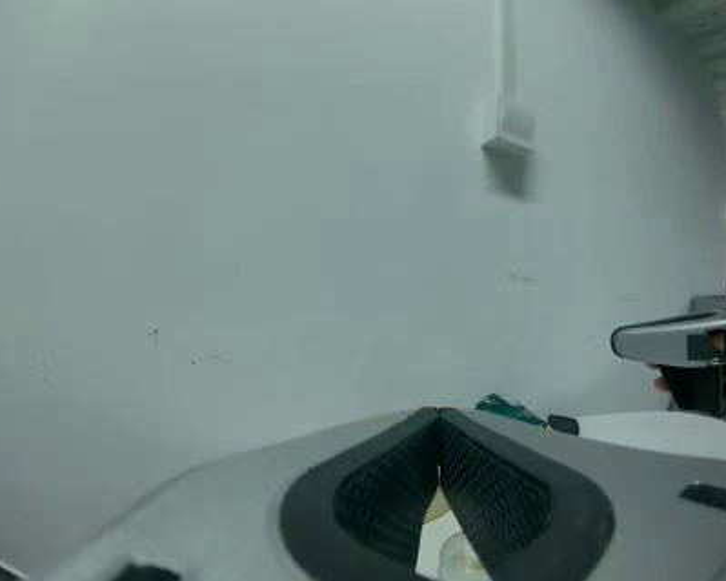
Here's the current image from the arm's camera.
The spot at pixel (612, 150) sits 454 millimeters from the camera.
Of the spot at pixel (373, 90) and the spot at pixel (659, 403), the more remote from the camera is the spot at pixel (659, 403).
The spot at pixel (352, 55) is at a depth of 346 millimeters.
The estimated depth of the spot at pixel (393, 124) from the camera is 373 millimeters.
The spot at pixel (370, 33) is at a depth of 343 millimeters.
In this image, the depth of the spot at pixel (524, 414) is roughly 390 millimeters.
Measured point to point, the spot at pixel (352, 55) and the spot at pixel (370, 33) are 56 millimeters apart.
